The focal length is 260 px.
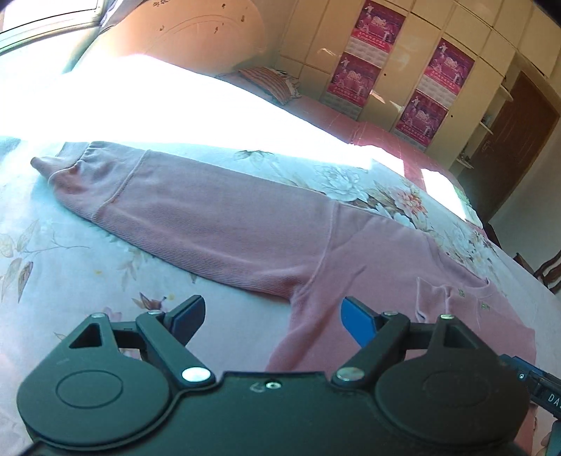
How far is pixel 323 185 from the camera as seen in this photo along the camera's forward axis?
0.41 m

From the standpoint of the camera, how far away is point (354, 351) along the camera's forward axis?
224 millimetres

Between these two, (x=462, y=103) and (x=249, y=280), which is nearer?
(x=249, y=280)

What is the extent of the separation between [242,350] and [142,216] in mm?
172

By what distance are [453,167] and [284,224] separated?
3.01 meters

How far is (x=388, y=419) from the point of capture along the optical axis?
0.04 m

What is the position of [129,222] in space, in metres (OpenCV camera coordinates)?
(-0.151, -0.017, 0.243)

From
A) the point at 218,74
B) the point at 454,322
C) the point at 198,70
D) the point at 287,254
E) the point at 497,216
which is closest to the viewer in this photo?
the point at 454,322

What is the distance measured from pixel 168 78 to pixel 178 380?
2.115ft

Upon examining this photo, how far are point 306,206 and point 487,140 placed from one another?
3234 millimetres

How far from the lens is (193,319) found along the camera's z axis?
121 mm

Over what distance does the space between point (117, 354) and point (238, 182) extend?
30.6 centimetres

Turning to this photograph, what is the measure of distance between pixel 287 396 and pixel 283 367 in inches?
6.22

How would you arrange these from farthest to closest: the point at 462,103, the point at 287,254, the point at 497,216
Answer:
the point at 497,216 > the point at 462,103 > the point at 287,254

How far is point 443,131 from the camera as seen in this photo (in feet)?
6.62

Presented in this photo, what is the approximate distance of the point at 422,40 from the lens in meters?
1.55

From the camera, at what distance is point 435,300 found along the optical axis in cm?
29.9

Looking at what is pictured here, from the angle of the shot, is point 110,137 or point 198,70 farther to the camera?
point 198,70

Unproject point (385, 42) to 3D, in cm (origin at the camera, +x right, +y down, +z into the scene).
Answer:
(99.5, -176.3, 170.4)

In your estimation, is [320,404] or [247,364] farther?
[247,364]

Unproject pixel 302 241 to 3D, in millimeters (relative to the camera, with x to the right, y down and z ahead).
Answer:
(32, 4, 304)

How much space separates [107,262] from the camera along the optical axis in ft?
0.68

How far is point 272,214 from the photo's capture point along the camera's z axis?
0.32 meters
